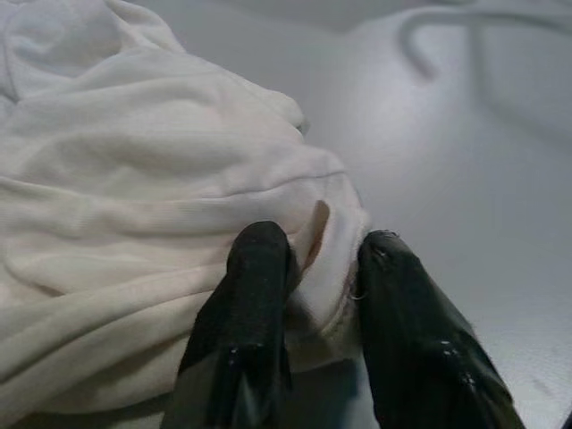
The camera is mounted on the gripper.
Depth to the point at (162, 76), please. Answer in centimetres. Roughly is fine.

Roughly 14 centimetres.

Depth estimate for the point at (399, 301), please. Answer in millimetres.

I'd estimate 67 millimetres.

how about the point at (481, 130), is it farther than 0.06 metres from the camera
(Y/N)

Y

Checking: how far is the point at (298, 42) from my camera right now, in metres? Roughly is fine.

The camera is 0.17 metres from the point at (298, 42).

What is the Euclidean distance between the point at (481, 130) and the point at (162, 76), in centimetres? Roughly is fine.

Approximately 13 centimetres.

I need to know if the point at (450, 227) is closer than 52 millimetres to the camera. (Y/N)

N

